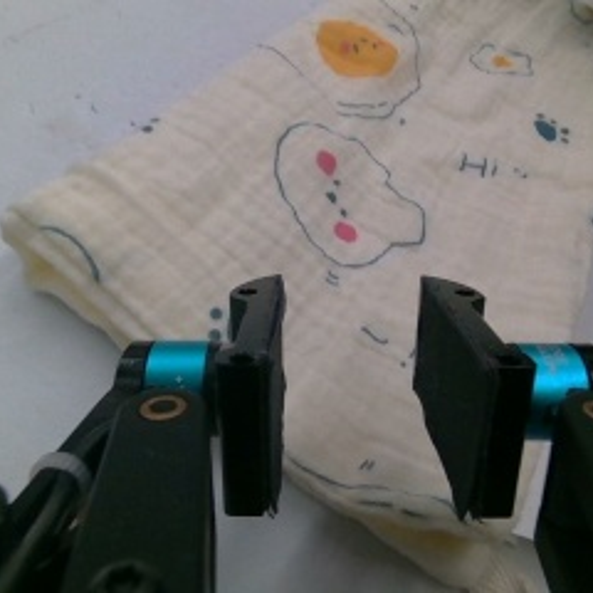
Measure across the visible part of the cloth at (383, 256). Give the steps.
Actual span ≈ 15.6 cm
Opposite edges: (72, 168), (574, 310)
Span in the image = sqrt((574 - 72)^2 + (310 - 168)^2) = 522 px
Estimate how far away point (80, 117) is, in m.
0.192
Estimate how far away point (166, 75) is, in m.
0.215
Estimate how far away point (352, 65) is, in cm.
21.1
